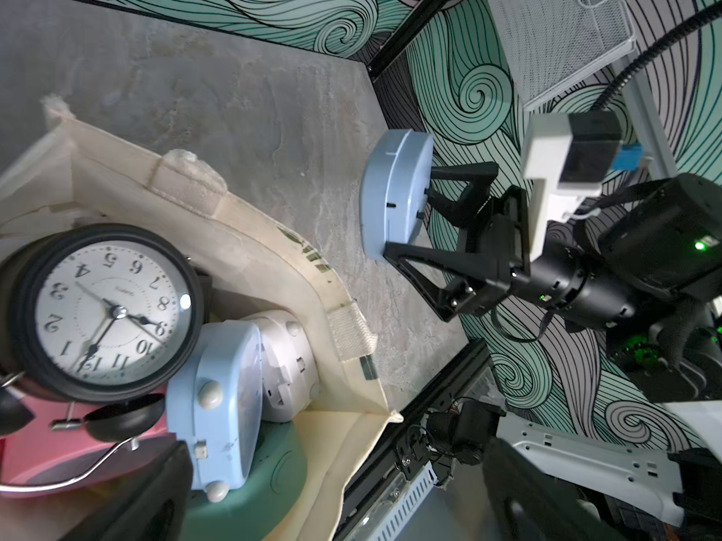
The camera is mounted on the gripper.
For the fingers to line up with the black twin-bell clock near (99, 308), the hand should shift 116 mm left.
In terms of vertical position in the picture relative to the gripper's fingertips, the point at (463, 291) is further up.
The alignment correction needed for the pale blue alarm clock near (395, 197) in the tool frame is 42 mm right and 35 mm up.
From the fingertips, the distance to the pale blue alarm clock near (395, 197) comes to 172 mm.
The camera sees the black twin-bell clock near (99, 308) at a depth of 147 mm.
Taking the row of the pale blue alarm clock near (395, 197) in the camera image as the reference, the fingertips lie below it.
